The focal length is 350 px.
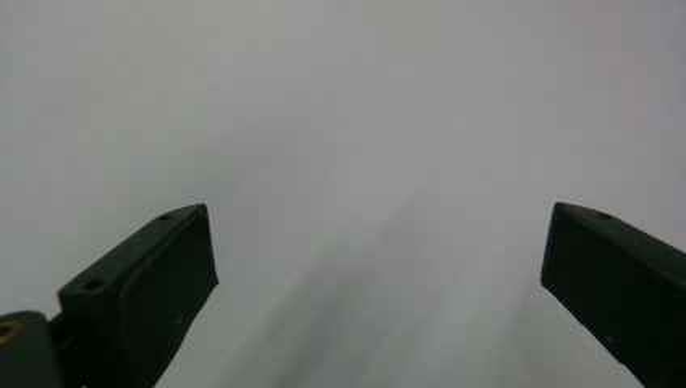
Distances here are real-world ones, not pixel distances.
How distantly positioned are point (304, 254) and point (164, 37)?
17.2 centimetres

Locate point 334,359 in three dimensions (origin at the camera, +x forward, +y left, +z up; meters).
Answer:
(0.131, 0.003, -0.062)

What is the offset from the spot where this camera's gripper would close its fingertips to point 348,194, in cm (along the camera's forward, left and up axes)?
(5.3, 0.7, 0.6)

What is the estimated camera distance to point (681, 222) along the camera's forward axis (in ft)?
0.522

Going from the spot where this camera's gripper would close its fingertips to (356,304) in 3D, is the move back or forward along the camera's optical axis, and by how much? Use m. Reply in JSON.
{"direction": "forward", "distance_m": 0.028}

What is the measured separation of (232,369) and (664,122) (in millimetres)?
248

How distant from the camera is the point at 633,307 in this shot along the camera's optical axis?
0.068 meters

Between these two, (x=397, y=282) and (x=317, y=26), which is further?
(x=317, y=26)

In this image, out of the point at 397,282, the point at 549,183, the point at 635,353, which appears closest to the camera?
the point at 635,353

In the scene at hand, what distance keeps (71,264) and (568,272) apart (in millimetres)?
181

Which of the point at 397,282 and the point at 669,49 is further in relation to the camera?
the point at 669,49

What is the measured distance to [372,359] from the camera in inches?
5.15

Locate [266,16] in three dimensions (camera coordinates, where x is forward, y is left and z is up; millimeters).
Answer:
(231, 50, 117)

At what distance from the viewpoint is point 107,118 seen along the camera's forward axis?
18.6 centimetres

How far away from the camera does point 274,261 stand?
0.491 ft

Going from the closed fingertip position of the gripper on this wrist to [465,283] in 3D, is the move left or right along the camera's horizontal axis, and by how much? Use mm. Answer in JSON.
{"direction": "right", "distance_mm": 41}

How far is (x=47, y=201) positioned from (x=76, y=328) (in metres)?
0.140

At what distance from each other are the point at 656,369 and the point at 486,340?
0.074 metres

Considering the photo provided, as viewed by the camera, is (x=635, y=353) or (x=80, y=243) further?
(x=80, y=243)

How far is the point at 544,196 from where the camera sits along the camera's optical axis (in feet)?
0.545

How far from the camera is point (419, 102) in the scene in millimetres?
195

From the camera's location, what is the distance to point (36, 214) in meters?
0.158

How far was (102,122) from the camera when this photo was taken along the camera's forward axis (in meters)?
0.186

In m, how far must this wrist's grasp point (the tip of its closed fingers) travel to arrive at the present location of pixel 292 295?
0.055

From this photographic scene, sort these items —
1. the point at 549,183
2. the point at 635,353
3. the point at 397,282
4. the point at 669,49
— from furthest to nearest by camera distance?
the point at 669,49, the point at 549,183, the point at 397,282, the point at 635,353

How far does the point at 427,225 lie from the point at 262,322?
0.267ft

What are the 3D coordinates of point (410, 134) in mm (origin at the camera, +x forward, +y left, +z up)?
(184, -36, 31)
